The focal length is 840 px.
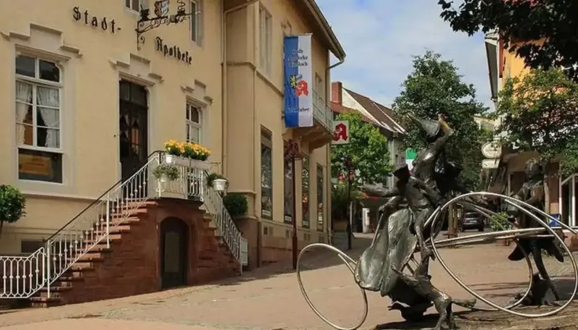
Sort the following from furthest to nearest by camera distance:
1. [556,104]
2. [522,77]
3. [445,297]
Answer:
1. [522,77]
2. [556,104]
3. [445,297]

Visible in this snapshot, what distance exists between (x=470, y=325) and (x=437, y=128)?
8.11 ft

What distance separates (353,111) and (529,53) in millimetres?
52404

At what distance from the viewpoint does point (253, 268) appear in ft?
75.9

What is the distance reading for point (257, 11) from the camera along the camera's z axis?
2491cm

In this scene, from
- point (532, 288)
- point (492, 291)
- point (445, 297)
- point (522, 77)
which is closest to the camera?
point (445, 297)

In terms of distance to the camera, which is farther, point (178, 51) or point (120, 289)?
point (178, 51)

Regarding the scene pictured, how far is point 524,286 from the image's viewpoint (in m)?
15.5

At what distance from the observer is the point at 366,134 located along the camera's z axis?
59.6 metres

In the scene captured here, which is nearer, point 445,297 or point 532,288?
point 445,297

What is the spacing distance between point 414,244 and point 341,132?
2775cm

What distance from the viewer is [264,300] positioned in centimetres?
1507

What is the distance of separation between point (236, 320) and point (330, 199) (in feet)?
82.5

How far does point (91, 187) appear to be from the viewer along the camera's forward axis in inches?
699

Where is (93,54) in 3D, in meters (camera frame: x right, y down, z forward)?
(-4.18, -2.35, 17.94)

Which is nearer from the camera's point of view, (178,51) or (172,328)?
(172,328)

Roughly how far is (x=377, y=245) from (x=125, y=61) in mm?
10694

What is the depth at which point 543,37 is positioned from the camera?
40.2 ft

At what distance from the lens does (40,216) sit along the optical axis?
16453mm

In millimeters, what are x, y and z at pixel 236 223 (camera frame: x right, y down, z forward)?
(-1466, 1627, 23484)

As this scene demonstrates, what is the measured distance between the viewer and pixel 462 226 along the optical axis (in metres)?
48.5

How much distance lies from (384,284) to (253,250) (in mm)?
14447

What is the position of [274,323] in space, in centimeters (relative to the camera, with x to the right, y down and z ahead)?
(-21, 222, 1173)
